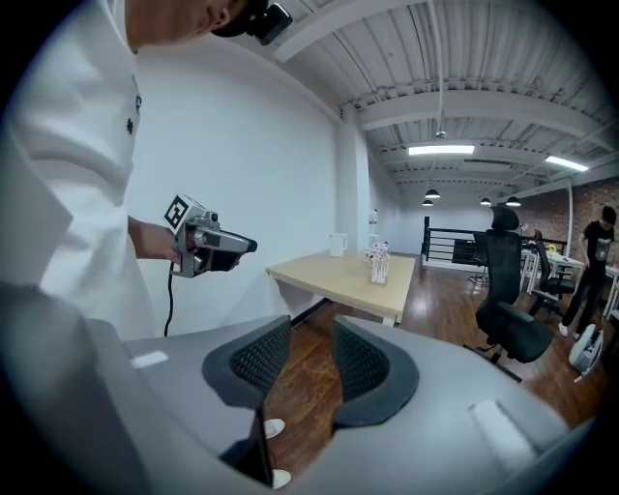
Q1. Tell me the distance from the camera to the spot at (343,188).
A1. ~1.99 m

Q2. What is the range offset of the spot at (320,132) behind the spot at (355,276)?
A2. ~0.61 m

Q3. How far does the camera sit from the spot at (304,304)?
A3. ~1.62 m

Q4. I'd like the distance from the camera to the spot at (257,127).
A4. ~0.97 m

Q5. Is the spot at (414,203) less than 8.8 m from the camera? Write 1 for yes and 0 for no.
A5. 1

Q6. Let me know the depth of the spot at (263,189).
A6. ~1.10 m

Q7. How long would a straight line from the spot at (414,203) to the spot at (355,276) be?
A7. ~4.92 m

